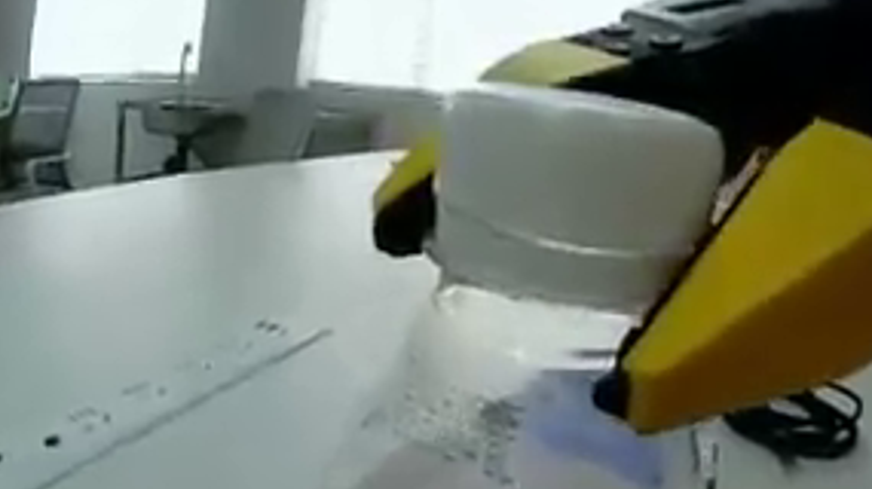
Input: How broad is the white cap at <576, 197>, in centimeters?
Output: roughly 3cm
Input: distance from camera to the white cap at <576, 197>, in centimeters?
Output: roughly 6cm
